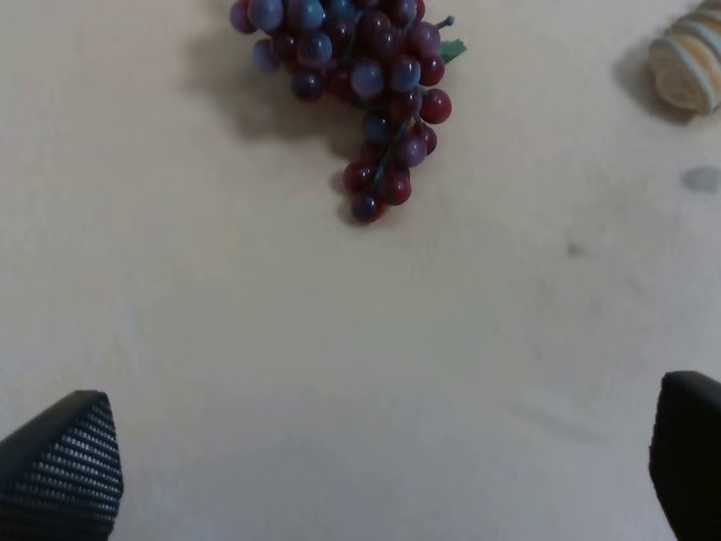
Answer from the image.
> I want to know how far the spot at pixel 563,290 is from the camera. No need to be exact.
Roughly 38 cm.
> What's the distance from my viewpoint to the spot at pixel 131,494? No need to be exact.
About 33 cm from the camera.
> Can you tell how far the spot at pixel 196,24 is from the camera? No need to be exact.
Around 45 cm.
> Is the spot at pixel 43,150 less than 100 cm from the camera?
Yes
